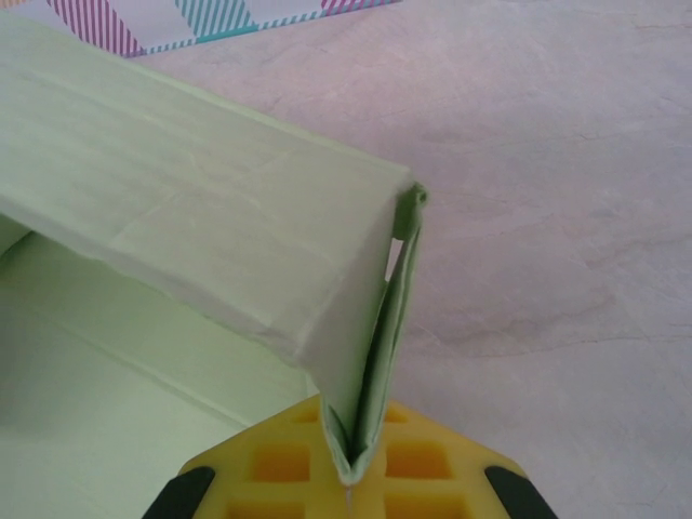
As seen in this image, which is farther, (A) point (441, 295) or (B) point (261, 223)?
(A) point (441, 295)

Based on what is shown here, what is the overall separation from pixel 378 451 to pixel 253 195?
0.047m

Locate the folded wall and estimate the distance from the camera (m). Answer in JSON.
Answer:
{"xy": [207, 207], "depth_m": 0.067}

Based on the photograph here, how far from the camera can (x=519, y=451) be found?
201 mm

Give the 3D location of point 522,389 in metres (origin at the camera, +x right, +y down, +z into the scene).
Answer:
(0.092, 0.065, 0.213)

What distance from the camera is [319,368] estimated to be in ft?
0.189

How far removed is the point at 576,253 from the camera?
23.8 cm

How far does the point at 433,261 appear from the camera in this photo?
0.264 m

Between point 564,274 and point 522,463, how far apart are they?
0.103 metres

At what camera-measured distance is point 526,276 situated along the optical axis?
24.1 centimetres

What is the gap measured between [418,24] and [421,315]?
28.4cm

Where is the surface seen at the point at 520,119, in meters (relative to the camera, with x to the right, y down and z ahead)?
(0.126, -0.099, 0.297)

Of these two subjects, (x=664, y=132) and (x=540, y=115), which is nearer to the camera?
(x=664, y=132)

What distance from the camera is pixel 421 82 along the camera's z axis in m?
0.347

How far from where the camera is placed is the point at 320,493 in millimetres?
58

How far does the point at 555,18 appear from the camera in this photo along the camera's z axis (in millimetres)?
334

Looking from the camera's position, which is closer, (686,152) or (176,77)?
(686,152)

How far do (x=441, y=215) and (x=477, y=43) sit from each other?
0.172m
